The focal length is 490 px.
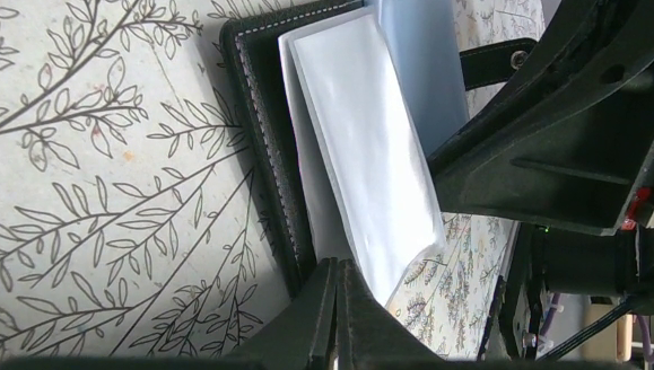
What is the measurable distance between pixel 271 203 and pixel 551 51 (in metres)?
0.144

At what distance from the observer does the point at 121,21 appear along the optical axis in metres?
0.100

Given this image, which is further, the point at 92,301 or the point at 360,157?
the point at 360,157

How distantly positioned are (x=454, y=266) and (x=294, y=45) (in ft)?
0.566

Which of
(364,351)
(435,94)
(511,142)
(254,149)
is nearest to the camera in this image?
(364,351)

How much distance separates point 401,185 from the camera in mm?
162

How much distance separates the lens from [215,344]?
117 millimetres

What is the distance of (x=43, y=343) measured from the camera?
0.276ft

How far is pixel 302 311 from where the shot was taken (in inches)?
3.86

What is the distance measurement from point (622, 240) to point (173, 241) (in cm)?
35.1

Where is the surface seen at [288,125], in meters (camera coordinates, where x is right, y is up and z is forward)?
(-0.010, 0.016, 0.132)

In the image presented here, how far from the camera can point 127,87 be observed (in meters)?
0.101

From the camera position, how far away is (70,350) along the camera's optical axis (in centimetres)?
8.8

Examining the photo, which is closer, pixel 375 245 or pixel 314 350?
pixel 314 350

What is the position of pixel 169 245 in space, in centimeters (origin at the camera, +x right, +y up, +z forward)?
(-3.4, -1.3, 10.7)

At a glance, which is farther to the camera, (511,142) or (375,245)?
(511,142)

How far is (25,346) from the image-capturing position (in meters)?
0.082

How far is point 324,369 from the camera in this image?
0.073 metres

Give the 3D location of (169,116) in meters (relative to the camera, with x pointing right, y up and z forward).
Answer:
(-0.035, 0.015, 0.109)

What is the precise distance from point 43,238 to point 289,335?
4.6 centimetres

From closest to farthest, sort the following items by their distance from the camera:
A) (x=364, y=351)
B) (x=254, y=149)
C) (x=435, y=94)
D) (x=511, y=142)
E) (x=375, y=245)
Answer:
(x=364, y=351) → (x=254, y=149) → (x=375, y=245) → (x=511, y=142) → (x=435, y=94)

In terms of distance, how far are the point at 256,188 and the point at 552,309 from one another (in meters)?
0.354

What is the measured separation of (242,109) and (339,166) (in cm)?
3.2
